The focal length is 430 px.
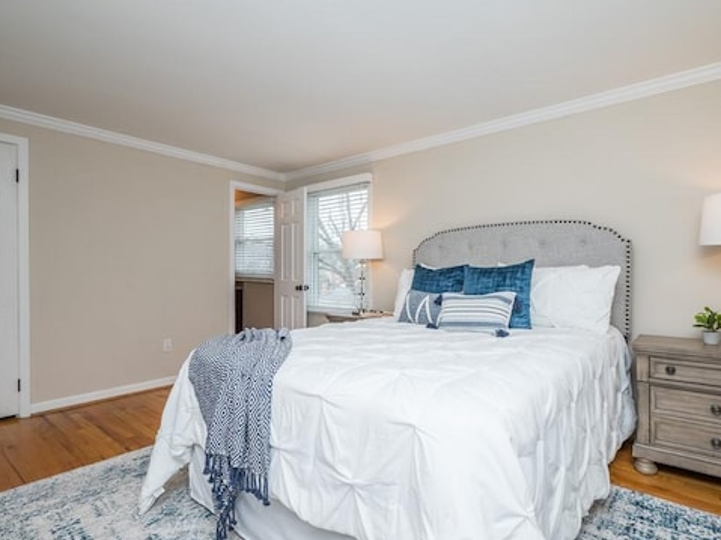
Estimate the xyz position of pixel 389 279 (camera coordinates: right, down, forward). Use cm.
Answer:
(29, 9, 422)

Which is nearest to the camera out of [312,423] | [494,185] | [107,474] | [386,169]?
[312,423]

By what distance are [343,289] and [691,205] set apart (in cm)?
311

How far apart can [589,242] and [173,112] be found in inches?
126

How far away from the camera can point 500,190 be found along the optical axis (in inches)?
136

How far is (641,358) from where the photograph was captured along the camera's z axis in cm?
226

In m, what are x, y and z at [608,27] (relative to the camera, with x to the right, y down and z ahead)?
(1.28, -1.24, 2.15)

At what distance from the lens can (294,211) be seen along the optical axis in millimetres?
4825

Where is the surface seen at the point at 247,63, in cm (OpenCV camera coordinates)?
(-67, -123, 260)

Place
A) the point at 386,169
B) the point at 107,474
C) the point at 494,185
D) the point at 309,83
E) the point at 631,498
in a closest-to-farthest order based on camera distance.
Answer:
the point at 631,498 → the point at 107,474 → the point at 309,83 → the point at 494,185 → the point at 386,169

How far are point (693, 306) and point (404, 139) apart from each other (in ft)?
8.52

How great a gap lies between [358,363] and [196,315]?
3.39 m

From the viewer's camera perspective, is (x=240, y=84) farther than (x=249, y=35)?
Yes

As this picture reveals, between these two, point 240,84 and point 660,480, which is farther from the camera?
point 240,84

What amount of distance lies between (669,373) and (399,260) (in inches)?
94.5

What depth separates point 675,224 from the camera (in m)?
2.62

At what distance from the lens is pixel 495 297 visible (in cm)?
258

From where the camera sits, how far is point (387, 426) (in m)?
1.21

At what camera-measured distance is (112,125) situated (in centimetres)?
372

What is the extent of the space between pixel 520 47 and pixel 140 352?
3991mm

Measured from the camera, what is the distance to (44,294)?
3571mm

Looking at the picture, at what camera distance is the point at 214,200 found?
466 centimetres

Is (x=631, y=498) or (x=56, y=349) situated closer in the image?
(x=631, y=498)
